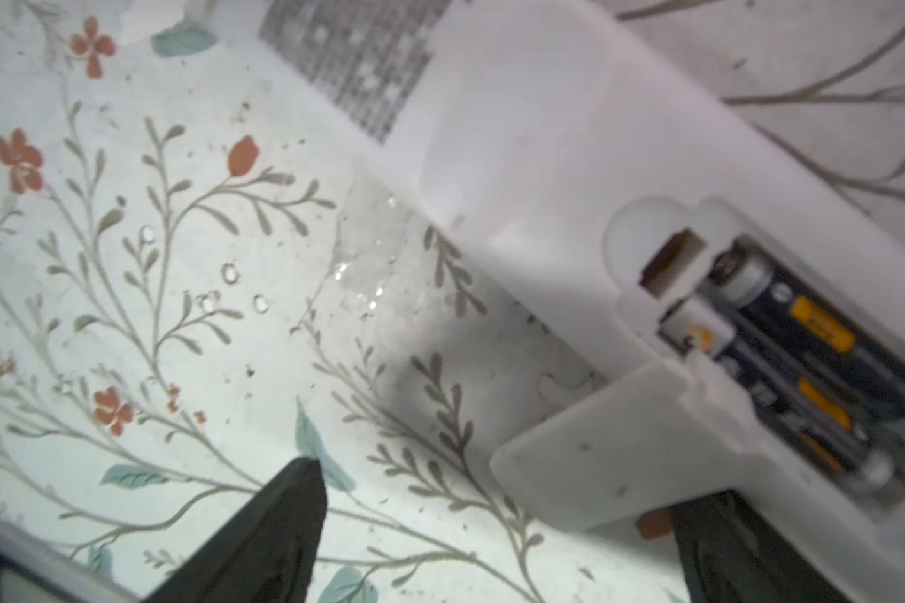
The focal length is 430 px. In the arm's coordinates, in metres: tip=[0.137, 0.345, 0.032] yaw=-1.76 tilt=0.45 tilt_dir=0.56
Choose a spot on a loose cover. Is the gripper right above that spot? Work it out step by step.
Loose cover: at (614, 458)
Spot straight below the gripper: (500, 475)
Offset right in the image ≈ 0.025 m
Offset up in the image ≈ 0.015 m
Image right, in the arm's axes = (cos(yaw), sin(yaw)) = (cos(-1.76), sin(-1.76)) = (-0.188, -0.982)
Image up, in the arm's axes = (-sin(yaw), cos(yaw)) = (0.982, -0.188)
Move = offset right × image right + offset up × image up = 0.025 × (-0.188, -0.982) + 0.015 × (0.982, -0.188) = (0.010, -0.027) m
New position = tip + move = (0.137, 0.345) + (0.010, -0.027) = (0.147, 0.318) m
Distance to move = √(0.010² + (-0.027)²) = 0.029 m
Lined up (within 0.02 m)? 0.029 ≥ 0.02, so no
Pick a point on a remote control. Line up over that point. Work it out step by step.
Remote control: at (488, 120)
Spot straight below the gripper: (500, 475)
Offset right in the image ≈ 0.001 m
Offset up in the image ≈ 0.073 m
Image right, in the arm's axes = (cos(yaw), sin(yaw)) = (cos(-1.76), sin(-1.76)) = (-0.188, -0.982)
Image up, in the arm's axes = (-sin(yaw), cos(yaw)) = (0.982, -0.188)
Move = offset right × image right + offset up × image up = 0.001 × (-0.188, -0.982) + 0.073 × (0.982, -0.188) = (0.071, -0.015) m
New position = tip + move = (0.137, 0.345) + (0.071, -0.015) = (0.208, 0.330) m
Distance to move = √(0.071² + (-0.015)²) = 0.073 m
Lined up before the move (within 0.02 m)? 0.073 ≥ 0.02, so no
